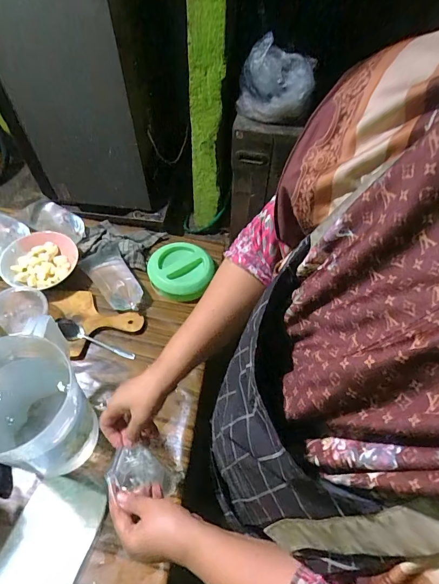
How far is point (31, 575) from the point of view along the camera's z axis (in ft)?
1.791

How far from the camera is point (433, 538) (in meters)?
0.191

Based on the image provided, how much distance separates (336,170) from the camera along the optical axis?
252 mm

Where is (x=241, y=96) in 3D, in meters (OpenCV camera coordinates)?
(0.068, -0.592, 1.109)

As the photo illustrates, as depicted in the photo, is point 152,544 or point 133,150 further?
point 133,150

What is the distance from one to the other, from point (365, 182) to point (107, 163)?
1367 millimetres

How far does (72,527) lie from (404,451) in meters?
0.582

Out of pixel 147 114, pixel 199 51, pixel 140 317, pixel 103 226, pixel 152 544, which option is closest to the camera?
pixel 152 544

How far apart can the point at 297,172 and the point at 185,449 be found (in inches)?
21.57

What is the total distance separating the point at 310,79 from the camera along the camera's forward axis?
103.5cm

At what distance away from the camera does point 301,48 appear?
1103mm

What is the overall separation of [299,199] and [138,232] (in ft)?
2.377

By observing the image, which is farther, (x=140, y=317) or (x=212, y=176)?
(x=212, y=176)

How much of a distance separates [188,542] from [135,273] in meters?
0.593

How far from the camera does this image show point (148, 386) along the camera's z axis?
0.464 metres

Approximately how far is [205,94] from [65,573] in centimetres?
120.3

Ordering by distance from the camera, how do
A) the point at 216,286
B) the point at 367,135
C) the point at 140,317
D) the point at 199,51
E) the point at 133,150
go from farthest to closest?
1. the point at 133,150
2. the point at 199,51
3. the point at 140,317
4. the point at 216,286
5. the point at 367,135

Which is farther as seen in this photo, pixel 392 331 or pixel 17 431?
pixel 17 431

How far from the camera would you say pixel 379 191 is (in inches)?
8.16

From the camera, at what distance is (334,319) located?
246 millimetres

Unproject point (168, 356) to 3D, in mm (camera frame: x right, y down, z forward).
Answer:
(-66, 84, 476)

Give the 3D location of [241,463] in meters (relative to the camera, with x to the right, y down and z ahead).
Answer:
(0.021, 0.166, 0.353)

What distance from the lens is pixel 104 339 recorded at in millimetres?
769
